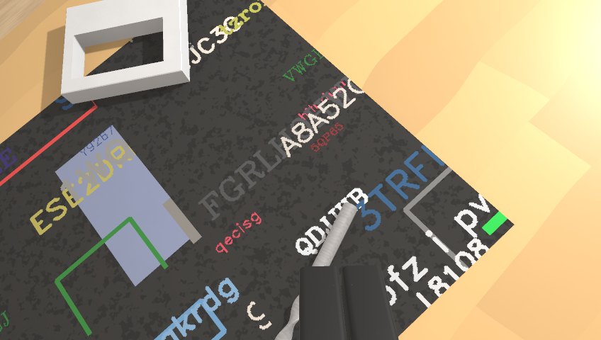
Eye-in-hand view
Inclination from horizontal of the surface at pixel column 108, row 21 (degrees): 0
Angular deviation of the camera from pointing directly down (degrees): 22
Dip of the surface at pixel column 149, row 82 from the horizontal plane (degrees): 90
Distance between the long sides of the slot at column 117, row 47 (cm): 4
